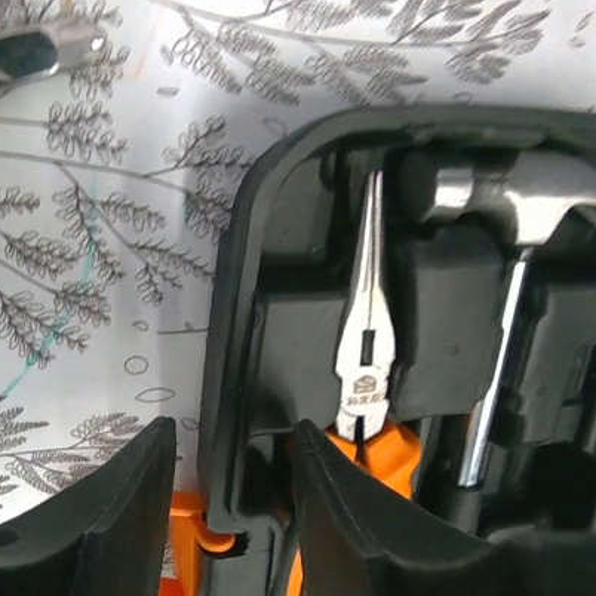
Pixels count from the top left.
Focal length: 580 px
Input: Which way should the gripper move sideways to back away from the hammer @ (527, 190), right or left, from the camera's view?
Output: Left
Input: Is it false that the hammer @ (527, 190) sits right of the photo's centre?
Output: No
